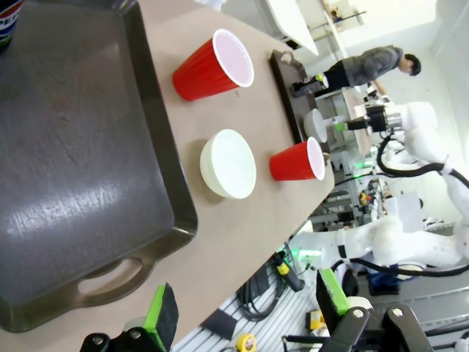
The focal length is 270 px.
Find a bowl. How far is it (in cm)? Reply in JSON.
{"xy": [229, 171], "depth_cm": 42.9}
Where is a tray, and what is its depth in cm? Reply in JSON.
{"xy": [95, 193], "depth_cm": 28.5}
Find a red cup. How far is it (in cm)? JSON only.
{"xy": [220, 67], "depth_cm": 34.4}
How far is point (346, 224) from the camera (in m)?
2.359
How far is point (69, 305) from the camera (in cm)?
21.0
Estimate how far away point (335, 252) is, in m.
0.893
